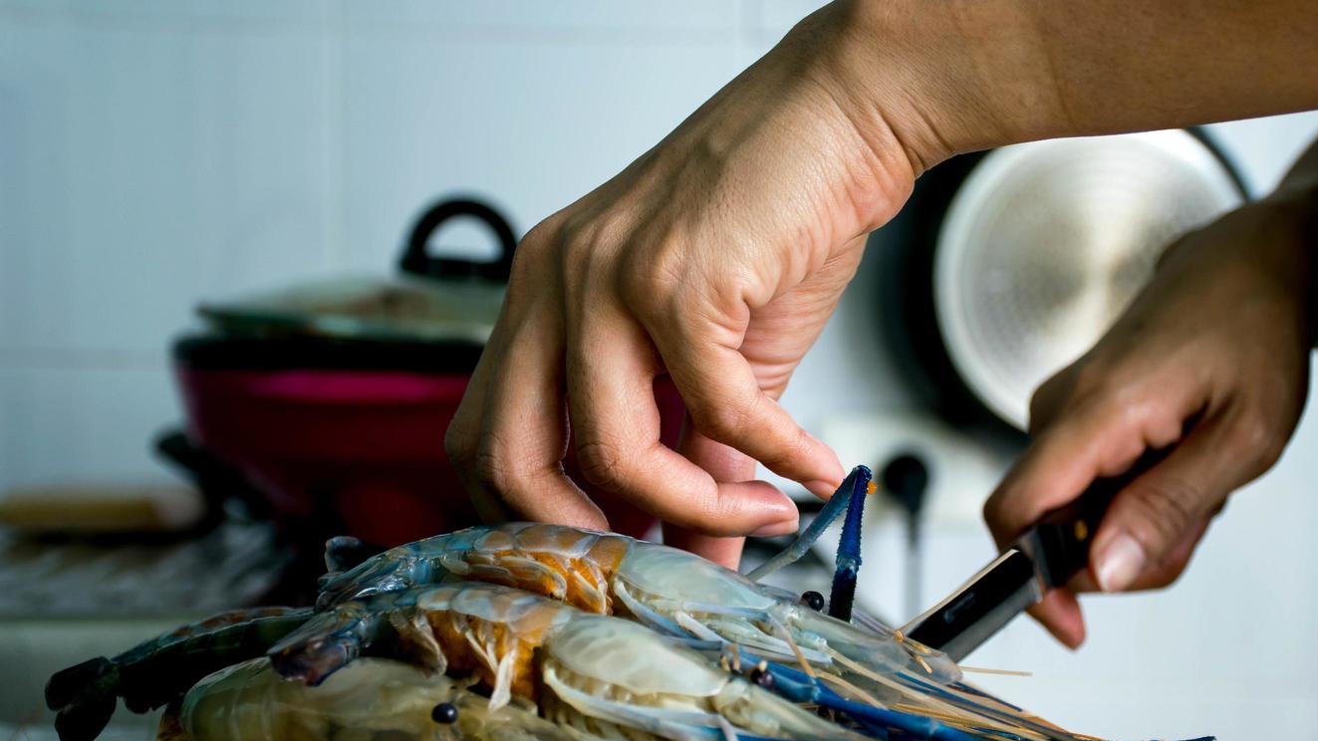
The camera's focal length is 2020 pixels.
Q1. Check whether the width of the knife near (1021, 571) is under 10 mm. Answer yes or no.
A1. No

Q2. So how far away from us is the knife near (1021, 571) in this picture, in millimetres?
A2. 693 mm

